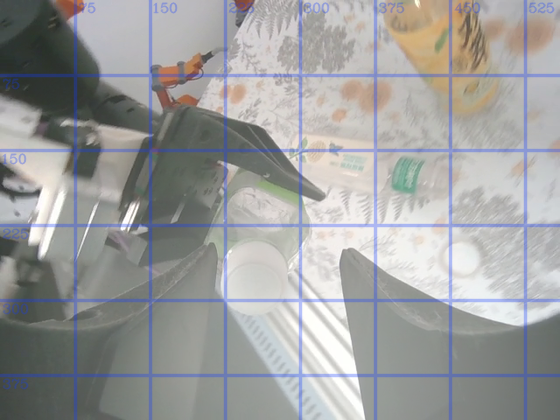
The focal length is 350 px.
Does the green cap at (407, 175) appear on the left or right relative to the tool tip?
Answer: Right.
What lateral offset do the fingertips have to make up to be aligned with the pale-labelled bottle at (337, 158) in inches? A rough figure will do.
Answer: 3 in to the right.
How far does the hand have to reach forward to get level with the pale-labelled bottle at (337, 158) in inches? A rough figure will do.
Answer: 9 in.
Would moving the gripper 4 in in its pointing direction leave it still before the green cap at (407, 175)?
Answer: Yep.
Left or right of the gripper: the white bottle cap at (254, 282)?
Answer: Left.
